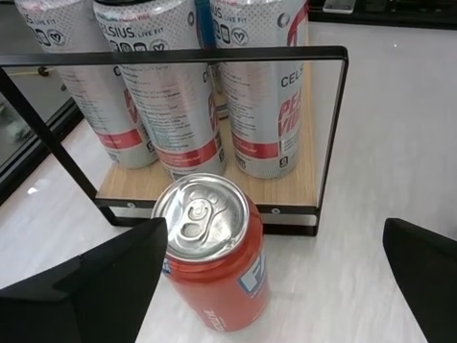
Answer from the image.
Reading the photo row by row from the bottom, which of the red can seen at 215,258 or the silver can seen at 60,19 would you reach first?
Answer: The red can
With x counting up from the image's left edge, would assigning the silver can seen at 60,19's x to the red can seen at 215,258 by mistake give an x that is too small or too large?
Answer: Too small
If the red can seen at 215,258 started tipping sideways toward the silver can seen at 60,19, which side of the red can seen at 215,258, right or left as the camera sees it, would need a brace?
Answer: Left
